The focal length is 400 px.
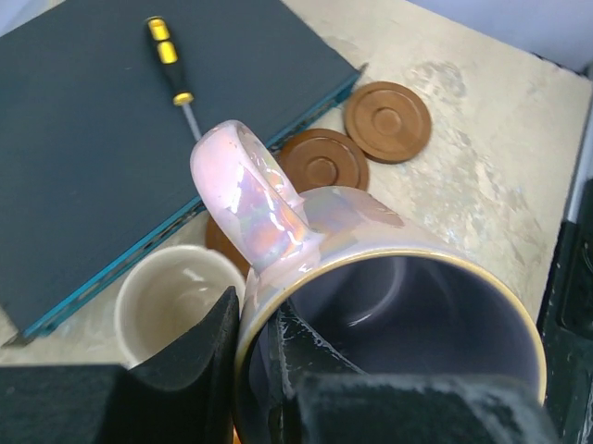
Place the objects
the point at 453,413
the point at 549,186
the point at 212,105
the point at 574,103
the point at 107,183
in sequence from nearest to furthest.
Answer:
the point at 453,413, the point at 107,183, the point at 212,105, the point at 549,186, the point at 574,103

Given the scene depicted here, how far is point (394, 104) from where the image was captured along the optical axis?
505 millimetres

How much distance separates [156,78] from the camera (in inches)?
17.01

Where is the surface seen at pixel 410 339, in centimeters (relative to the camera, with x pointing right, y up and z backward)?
(4.5, -4.6, -15.8)

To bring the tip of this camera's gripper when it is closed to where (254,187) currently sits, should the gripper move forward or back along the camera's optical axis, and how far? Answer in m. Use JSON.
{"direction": "back", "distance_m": 0.041}

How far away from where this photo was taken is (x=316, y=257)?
3.99 inches

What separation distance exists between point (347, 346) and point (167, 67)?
0.364m

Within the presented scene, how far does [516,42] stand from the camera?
0.593 metres

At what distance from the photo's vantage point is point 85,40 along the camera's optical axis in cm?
43.4

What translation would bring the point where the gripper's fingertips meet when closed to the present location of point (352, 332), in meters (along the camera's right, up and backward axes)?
(0.038, -0.021, -0.024)

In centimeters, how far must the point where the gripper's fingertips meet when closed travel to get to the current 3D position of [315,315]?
3.4

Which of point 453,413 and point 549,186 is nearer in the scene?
point 453,413

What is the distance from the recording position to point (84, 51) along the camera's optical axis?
0.430 meters

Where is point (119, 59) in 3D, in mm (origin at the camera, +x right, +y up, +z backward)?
(-196, 180, -433)

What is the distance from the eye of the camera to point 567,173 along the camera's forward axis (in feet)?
1.701

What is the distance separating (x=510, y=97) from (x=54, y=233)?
22.56 inches

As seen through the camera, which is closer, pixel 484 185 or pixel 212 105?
pixel 212 105

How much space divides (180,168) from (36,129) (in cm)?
15.4

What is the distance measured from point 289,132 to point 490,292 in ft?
1.191

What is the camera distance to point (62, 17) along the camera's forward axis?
0.438 metres

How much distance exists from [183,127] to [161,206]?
91mm

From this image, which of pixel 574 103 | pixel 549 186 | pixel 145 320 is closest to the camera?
pixel 145 320

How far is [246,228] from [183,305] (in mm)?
253

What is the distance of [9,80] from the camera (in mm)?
408

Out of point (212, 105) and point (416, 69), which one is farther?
point (416, 69)

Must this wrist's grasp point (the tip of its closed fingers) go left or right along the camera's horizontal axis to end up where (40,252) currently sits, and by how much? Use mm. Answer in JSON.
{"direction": "left", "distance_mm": 229}

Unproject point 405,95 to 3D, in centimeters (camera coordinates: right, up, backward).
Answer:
(13.6, 15.9, -50.8)
